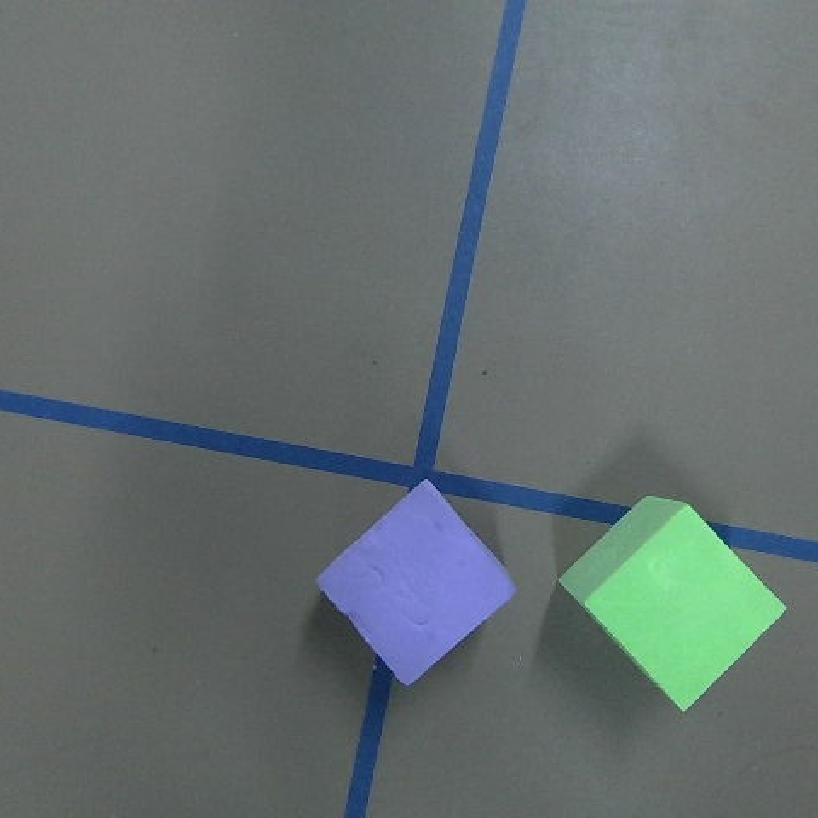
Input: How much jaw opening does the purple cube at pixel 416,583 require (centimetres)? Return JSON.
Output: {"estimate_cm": 6.1}
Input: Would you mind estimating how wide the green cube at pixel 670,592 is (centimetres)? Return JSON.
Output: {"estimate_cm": 7.5}
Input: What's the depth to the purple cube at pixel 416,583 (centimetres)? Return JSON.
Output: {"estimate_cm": 32.3}
